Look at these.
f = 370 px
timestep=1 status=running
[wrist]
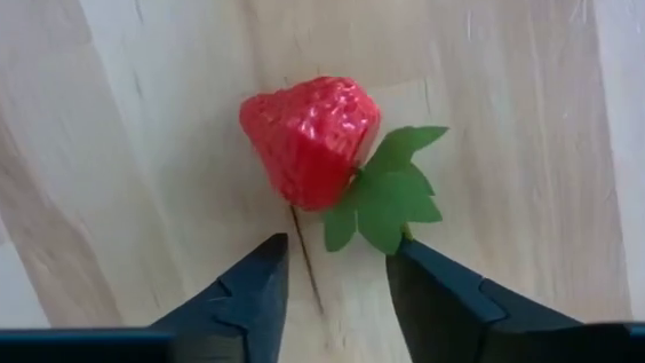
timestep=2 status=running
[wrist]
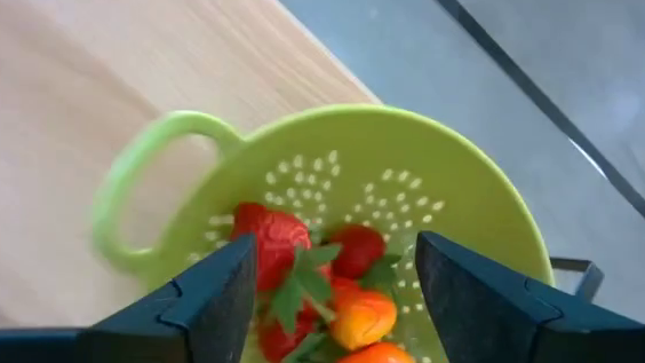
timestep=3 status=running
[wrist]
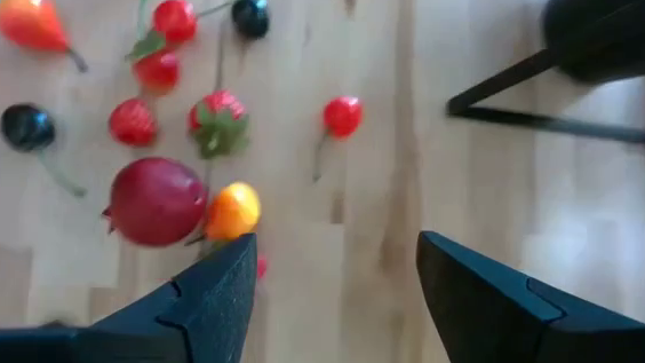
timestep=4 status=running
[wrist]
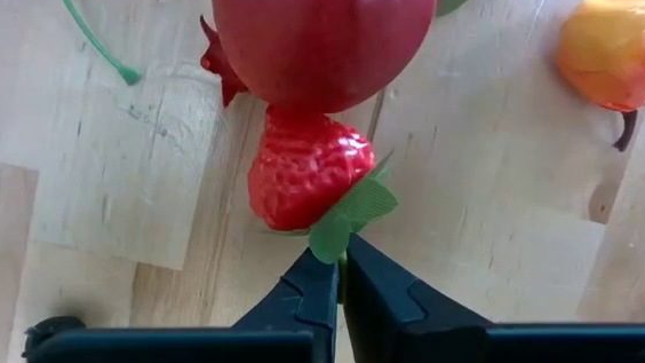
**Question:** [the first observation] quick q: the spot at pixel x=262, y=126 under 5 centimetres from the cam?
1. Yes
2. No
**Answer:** 2

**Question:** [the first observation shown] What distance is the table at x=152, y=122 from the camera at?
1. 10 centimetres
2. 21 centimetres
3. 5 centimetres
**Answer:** 1

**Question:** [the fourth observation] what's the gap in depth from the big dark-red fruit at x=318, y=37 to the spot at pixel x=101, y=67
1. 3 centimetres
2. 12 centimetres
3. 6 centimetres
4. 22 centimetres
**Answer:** 1

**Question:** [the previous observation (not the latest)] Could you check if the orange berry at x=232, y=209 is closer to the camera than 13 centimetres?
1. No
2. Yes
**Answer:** 1

